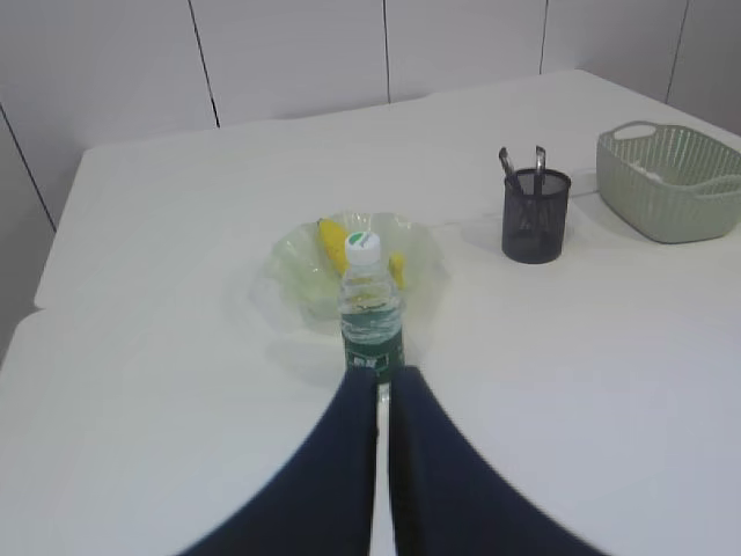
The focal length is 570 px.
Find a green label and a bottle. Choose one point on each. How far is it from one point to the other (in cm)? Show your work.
Green label: at (382, 358), depth ~ 53.6 cm
Bottle: at (368, 294), depth ~ 50.2 cm
Difference in the image plane ~ 6.3 cm
Depth difference = 53.6 - 50.2 = 3.4 cm
Total distance = sqrt(difference in the image plane**2 + depth difference**2) = sqrt(6.3**2 + 3.4**2) = 7.2 cm
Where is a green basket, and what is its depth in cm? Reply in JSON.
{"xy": [669, 165], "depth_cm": 89.8}
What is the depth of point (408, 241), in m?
0.759
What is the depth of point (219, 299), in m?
0.738
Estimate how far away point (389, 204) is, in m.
0.926
